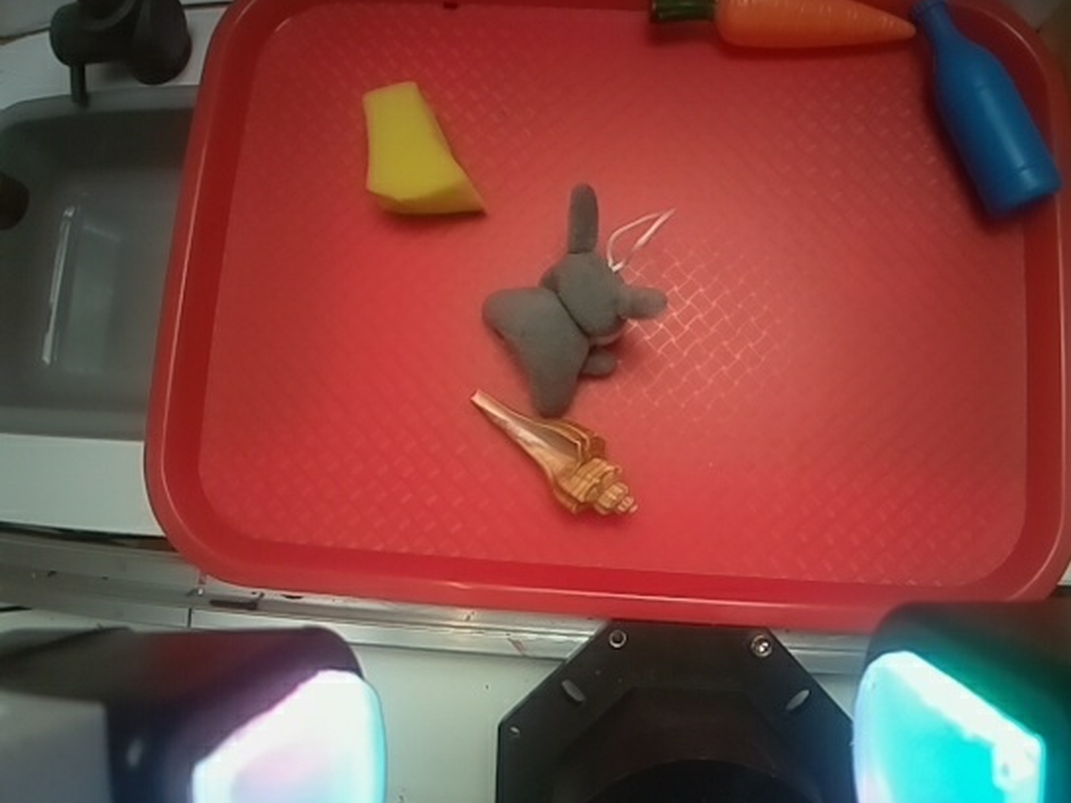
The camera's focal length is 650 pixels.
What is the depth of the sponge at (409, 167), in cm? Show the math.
Real size ≈ 6.1 cm
Opposite edges: (368, 93), (437, 215)
Apparent size = sqrt((437 - 368)^2 + (215 - 93)^2) = 140 px
Distance from the camera = focal length * real size / apparent size = 650 * 6.1 / 140 = 28.3 cm
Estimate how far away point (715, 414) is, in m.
0.291
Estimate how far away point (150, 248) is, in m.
0.312
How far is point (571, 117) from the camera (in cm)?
30.5
